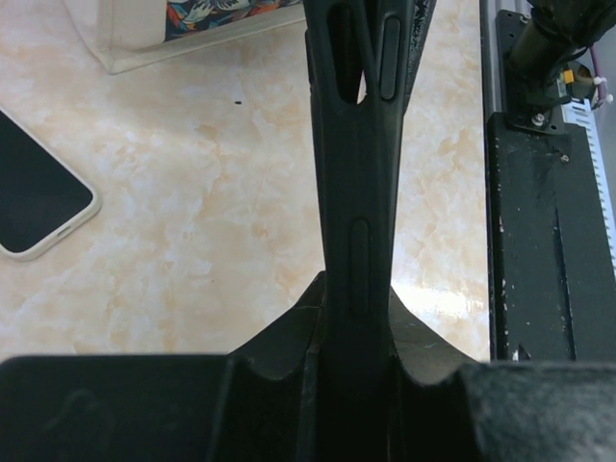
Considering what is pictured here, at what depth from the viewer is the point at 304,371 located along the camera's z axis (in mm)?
74

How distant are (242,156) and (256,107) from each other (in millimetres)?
61

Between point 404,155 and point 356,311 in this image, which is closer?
point 356,311

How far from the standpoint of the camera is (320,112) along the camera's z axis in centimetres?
7.4

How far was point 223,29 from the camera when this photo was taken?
1.467 ft

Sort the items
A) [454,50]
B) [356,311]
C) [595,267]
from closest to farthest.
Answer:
1. [356,311]
2. [595,267]
3. [454,50]

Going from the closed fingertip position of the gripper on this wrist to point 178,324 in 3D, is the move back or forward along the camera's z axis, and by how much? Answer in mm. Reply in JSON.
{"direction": "forward", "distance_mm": 173}

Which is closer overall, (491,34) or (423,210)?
(423,210)

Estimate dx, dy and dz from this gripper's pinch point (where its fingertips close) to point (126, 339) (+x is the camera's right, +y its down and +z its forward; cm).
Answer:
(-14.6, 5.9, 16.6)

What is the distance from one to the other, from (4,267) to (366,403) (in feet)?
1.131

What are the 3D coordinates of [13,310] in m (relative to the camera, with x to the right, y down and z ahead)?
(-0.208, 0.057, 0.316)

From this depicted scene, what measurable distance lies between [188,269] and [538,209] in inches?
13.19

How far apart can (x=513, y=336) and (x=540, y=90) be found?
11.52 inches

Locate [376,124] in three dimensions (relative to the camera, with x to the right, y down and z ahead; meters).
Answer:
(0.012, -0.019, 0.074)

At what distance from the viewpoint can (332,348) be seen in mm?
77

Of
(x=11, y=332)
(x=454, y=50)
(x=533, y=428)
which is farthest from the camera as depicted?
(x=454, y=50)

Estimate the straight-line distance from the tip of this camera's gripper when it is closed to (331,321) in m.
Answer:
0.073

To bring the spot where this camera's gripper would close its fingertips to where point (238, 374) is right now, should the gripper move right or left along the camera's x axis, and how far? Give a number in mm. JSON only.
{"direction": "left", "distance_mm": 22}

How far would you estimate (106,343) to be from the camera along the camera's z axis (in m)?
0.312

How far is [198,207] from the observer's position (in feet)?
1.198

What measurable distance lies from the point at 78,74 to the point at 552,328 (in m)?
0.494

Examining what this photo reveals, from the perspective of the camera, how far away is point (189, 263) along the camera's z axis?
1.126 ft

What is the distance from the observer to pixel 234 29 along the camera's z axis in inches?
17.88

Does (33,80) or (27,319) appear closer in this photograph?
(27,319)

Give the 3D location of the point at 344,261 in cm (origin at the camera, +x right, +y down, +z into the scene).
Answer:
(0.7, 0.5, 7.5)

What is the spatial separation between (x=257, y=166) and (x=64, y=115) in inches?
6.91

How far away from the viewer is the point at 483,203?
1.303 ft
